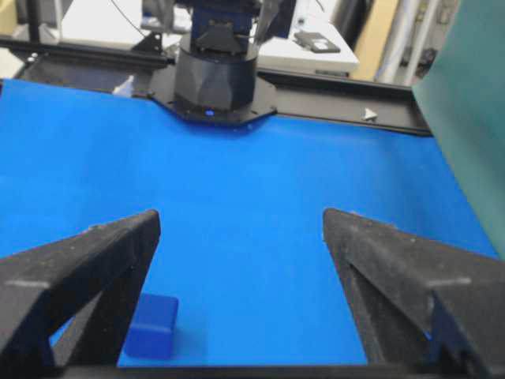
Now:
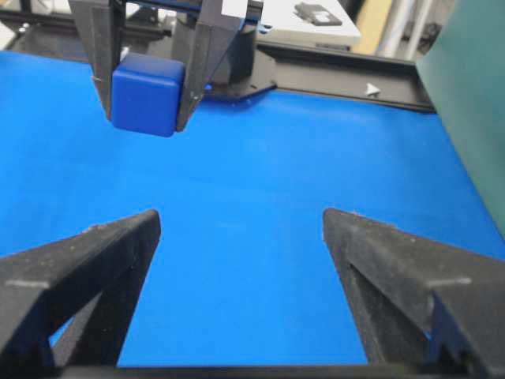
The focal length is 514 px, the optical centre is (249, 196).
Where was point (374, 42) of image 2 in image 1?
[373, 68]
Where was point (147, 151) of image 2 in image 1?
[152, 176]
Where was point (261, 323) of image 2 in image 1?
[263, 342]
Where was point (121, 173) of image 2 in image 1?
[126, 196]
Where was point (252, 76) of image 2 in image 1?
[253, 102]
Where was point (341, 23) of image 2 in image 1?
[339, 50]
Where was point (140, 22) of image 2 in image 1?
[145, 52]
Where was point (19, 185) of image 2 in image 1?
[27, 208]
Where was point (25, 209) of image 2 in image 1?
[33, 232]
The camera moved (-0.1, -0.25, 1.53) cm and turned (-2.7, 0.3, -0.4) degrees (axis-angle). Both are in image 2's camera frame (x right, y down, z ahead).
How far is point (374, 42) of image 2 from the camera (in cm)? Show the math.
Same point in image 1: (373, 68)
Lens distortion: small
With the camera's turn undone = (373, 68) rotated by (2.7, -0.3, 0.4) degrees = (373, 43)
Parallax in x = 373 - 374 = -1 px, too small to triangulate
Estimated depth: about 234.8 cm
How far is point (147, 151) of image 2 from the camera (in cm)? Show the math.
Same point in image 1: (152, 176)
Lens distortion: small
With the camera's turn undone = (152, 176) rotated by (2.7, -0.3, 0.4) degrees = (149, 151)
Parallax in x = 149 - 147 = 2 px, too small to triangulate
Estimated depth: about 62.0 cm
